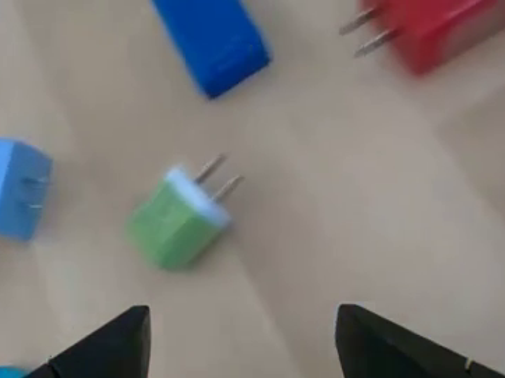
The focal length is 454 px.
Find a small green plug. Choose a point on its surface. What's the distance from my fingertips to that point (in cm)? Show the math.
Where the fingertips would meet: pixel (249, 325), depth ≈ 10.9 cm
Small green plug: pixel (176, 223), depth ≈ 18.0 cm
Ahead = object depth - fingertip depth = 18.0 - 10.9 = 7.1 cm
Right of the fingertips ≈ -2.2 cm
Down from the fingertips ≈ -2.8 cm
Straight-line distance = sqrt(ahead^2 + right^2 + down^2) = sqrt(7.1^2 + (-2.2)^2 + (-2.8)^2) = 7.9 cm
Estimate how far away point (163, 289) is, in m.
0.21
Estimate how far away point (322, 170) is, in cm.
19.1
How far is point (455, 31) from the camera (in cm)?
16.6
